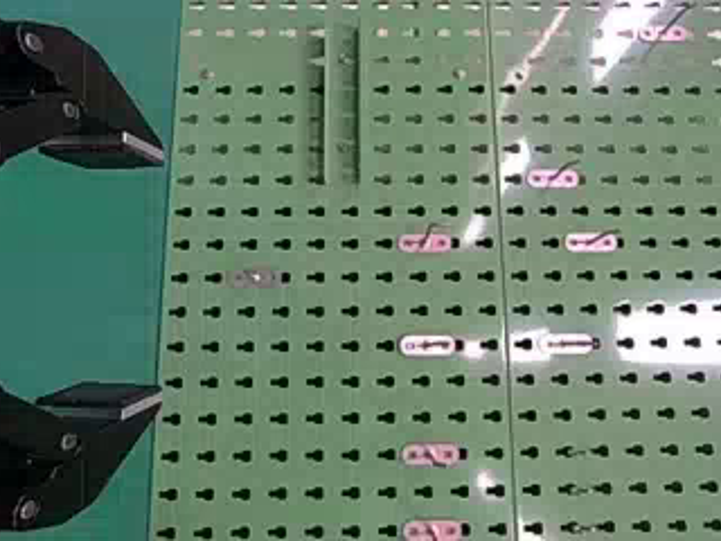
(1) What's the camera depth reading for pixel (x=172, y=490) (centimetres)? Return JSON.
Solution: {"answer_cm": 74.6}
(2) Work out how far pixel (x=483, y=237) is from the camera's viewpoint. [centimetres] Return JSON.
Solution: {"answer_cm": 79.3}
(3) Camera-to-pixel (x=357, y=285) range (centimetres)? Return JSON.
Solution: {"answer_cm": 78.2}
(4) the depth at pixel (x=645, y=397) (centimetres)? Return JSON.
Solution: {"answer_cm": 75.2}
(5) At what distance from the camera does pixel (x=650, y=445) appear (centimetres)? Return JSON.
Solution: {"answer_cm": 74.0}
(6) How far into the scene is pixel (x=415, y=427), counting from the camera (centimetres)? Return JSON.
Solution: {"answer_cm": 74.5}
